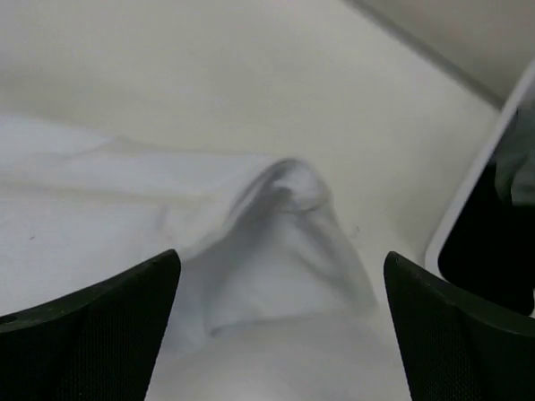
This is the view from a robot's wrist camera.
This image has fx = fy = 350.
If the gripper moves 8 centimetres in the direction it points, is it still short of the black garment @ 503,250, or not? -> yes
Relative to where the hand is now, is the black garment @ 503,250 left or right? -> right
